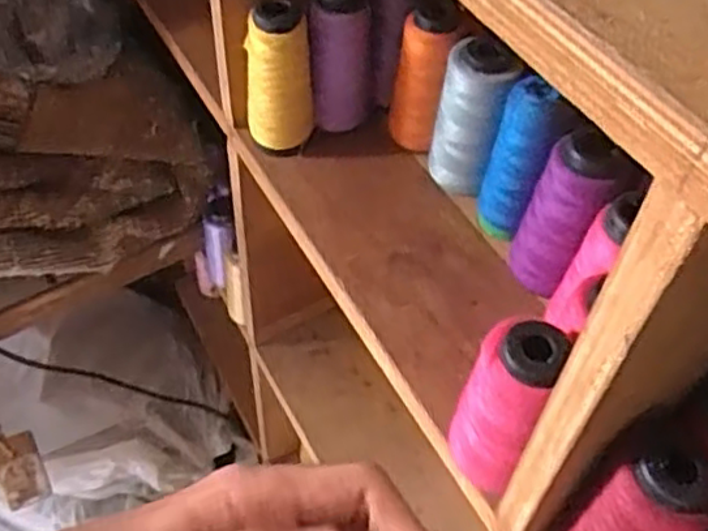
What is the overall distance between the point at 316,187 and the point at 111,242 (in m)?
0.246

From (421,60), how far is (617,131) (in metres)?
0.310

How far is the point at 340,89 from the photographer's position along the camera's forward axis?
560 mm

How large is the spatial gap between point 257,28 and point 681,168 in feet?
1.094

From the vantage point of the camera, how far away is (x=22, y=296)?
2.631ft

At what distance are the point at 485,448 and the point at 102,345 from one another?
0.972 meters

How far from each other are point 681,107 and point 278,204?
0.362 m

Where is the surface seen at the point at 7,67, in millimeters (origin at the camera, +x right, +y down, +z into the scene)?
(-295, -168, 639)

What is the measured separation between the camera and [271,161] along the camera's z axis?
0.573 m

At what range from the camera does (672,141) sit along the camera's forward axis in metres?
0.212

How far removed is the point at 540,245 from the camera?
48.4 cm

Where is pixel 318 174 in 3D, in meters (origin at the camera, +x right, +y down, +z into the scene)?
(-0.026, -0.067, 0.563)

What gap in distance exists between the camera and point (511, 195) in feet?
1.647

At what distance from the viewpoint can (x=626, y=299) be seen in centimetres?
25.7

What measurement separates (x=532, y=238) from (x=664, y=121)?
28.0 cm

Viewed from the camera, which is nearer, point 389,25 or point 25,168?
point 389,25

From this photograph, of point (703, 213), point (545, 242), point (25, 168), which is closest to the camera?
point (703, 213)

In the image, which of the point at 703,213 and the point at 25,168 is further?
the point at 25,168

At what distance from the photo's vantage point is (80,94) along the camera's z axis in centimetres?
65.9

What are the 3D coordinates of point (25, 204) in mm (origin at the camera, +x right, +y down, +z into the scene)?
(-275, -52, 642)

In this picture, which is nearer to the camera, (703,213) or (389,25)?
(703,213)

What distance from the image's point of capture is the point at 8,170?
0.616 metres

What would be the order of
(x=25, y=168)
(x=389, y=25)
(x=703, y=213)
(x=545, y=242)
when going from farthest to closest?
(x=25, y=168) → (x=389, y=25) → (x=545, y=242) → (x=703, y=213)
